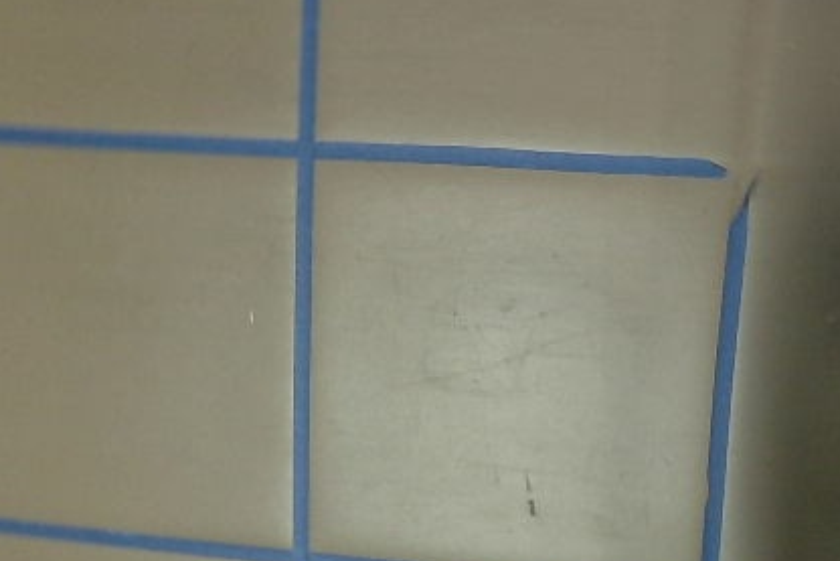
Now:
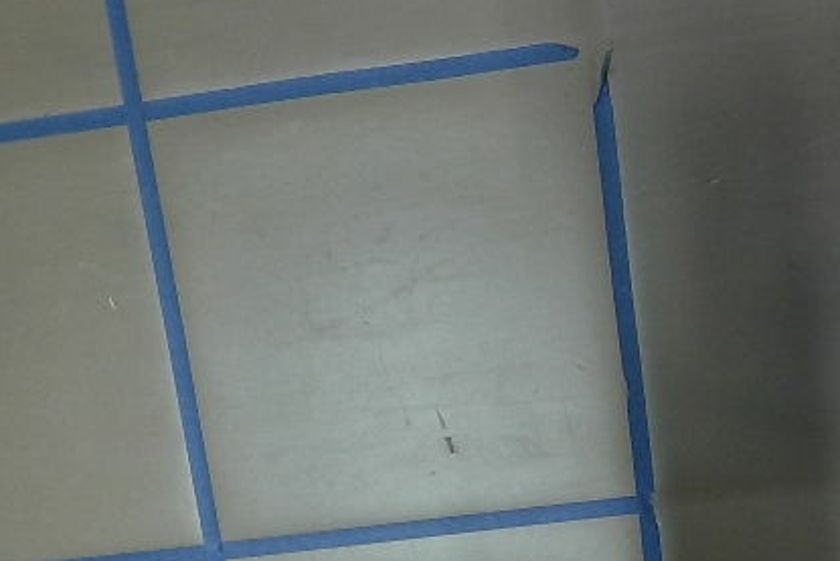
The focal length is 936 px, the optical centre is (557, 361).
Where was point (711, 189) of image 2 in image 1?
[828, 324]
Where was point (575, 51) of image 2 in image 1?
[723, 171]
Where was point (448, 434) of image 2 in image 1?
[531, 498]
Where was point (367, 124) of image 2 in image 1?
[514, 201]
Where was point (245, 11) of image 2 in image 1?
[423, 76]
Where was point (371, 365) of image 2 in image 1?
[474, 421]
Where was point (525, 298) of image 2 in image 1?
[629, 390]
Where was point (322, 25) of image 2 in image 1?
[491, 102]
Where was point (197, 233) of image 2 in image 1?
[340, 270]
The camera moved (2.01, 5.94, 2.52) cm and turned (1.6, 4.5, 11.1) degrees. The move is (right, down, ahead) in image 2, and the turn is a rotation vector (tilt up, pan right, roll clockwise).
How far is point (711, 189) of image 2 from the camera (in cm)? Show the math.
Same point in image 1: (828, 324)
Lens distortion: small
Corrected for the turn = (828, 324) rotated by (-1.6, -4.5, -11.1) degrees = (741, 307)
Parallax in y = 307 - 189 = 118 px
Pixels from centre = 307 - 361 = -54 px
Depth = (focal length * move down - pixels from centre * move ahead) / parallax = (936 * 5.94 - (-54) * 2.52) / 118 = (5559.84 - (-136.08)) / 118 = 5695.92 / 118 = 48.3 cm
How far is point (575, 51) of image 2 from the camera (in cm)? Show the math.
Same point in image 1: (723, 171)
Lens distortion: small
Corrected for the turn = (723, 171) rotated by (-1.6, -4.5, -11.1) degrees = (611, 179)
Parallax in y = 179 - 51 = 128 px
Pixels from centre = 179 - 361 = -182 px
Depth = (focal length * move down - pixels from centre * move ahead) / parallax = (936 * 5.94 - (-182) * 2.52) / 128 = (5559.84 - (-458.64)) / 128 = 6018.48 / 128 = 47.0 cm
